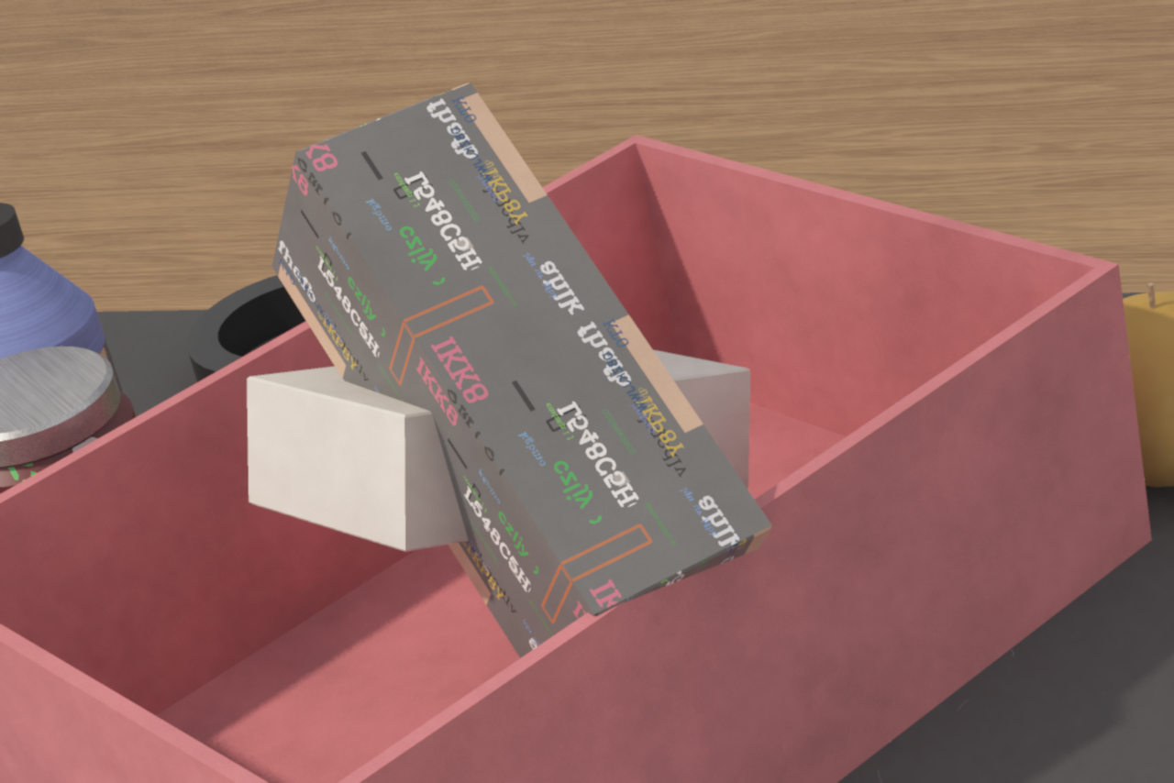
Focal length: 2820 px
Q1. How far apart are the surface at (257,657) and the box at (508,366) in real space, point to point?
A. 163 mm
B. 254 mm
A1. B.

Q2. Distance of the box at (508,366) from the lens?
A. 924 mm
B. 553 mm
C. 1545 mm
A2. A.

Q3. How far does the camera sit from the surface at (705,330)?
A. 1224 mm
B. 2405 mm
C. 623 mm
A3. A.

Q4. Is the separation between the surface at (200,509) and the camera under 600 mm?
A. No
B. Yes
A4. A.

